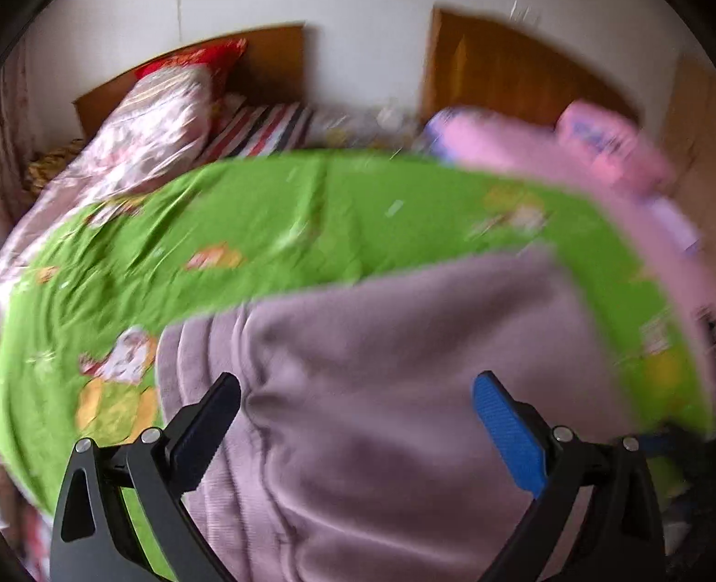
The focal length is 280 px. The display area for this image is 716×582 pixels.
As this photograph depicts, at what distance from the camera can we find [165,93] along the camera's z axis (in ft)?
2.345

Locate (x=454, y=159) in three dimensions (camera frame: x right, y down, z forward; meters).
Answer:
(0.357, -0.489, 0.933)

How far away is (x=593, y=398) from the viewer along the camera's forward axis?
0.432ft

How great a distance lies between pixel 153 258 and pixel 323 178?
235 mm

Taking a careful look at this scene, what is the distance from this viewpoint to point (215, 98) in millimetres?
858

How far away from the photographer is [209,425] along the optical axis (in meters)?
0.077

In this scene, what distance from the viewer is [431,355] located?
141 mm

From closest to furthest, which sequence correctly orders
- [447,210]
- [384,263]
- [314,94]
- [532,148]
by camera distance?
[384,263] < [447,210] < [532,148] < [314,94]

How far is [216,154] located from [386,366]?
0.969m

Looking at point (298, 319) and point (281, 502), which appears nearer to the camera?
point (281, 502)

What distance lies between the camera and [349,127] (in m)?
1.031

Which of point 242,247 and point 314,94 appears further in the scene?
point 314,94

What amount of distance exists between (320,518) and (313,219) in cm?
27.0

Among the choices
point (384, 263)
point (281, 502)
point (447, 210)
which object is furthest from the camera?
point (447, 210)

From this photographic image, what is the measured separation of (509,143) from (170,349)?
111.9 centimetres

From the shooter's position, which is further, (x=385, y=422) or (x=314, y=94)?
(x=314, y=94)

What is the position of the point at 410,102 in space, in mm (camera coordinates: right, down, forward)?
(277, -995, 1249)

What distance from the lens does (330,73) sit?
1108 millimetres

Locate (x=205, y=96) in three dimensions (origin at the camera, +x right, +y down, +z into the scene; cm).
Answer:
(-56.7, -73.2, 76.5)

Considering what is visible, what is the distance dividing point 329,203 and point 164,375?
0.839 feet

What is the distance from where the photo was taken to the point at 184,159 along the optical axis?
67.8cm

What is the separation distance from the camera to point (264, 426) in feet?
0.351

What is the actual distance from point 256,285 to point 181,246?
0.389 ft
